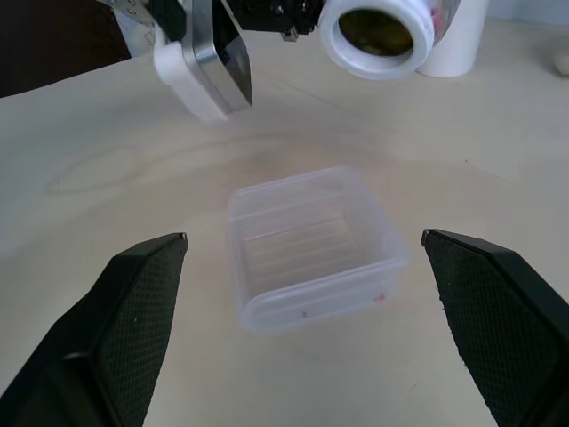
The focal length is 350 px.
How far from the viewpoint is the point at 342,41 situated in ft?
0.480

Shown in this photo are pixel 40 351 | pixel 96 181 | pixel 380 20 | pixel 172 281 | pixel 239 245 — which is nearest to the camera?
pixel 40 351

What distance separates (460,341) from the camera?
3.26 inches

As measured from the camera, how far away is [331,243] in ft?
0.873

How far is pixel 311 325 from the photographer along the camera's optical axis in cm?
21.2

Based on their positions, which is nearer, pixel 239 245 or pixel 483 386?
pixel 483 386

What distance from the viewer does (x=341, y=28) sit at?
144 millimetres

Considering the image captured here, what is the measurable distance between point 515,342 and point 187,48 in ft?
0.481

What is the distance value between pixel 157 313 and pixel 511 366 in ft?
0.239

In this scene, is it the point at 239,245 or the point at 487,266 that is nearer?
the point at 487,266

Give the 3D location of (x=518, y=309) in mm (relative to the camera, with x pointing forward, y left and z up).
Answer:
(63, -44, -18)

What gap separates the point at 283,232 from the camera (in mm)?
277

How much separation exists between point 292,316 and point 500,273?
0.497 feet

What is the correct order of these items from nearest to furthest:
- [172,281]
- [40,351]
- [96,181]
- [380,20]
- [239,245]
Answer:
[40,351] < [172,281] < [380,20] < [239,245] < [96,181]

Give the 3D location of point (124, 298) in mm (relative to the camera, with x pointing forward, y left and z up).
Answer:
(63, 28, -16)

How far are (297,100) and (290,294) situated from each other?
0.321 m

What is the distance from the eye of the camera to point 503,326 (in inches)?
2.65

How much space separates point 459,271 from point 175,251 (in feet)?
0.237

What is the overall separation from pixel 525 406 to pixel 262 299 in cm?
13.6

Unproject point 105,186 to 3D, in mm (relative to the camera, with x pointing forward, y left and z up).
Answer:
(362, 180, 28)

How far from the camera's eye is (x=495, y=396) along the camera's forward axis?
0.070m

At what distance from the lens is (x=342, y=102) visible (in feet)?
1.408

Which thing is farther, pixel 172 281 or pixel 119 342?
pixel 172 281
